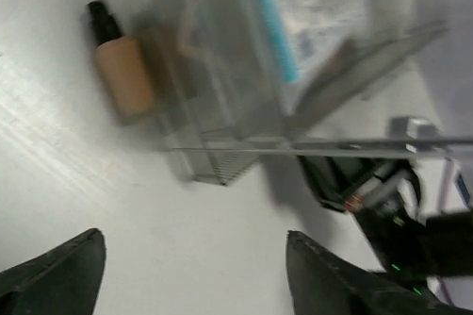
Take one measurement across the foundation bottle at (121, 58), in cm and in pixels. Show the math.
Real size ≈ 4.1 cm
Edges: (96, 68), (140, 51)
Apparent size = √((140 - 96)² + (68 - 51)²) = 47 px
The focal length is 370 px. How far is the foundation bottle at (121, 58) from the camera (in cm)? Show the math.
Depth = focal length · real size / apparent size = 370 · 4.1 / 47 = 32.3 cm
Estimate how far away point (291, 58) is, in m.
0.246
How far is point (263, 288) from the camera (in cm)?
46.5
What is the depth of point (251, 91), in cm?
26.9
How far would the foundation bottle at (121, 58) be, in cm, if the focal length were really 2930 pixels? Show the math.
Depth = focal length · real size / apparent size = 2930 · 4.1 / 47 = 255.6 cm
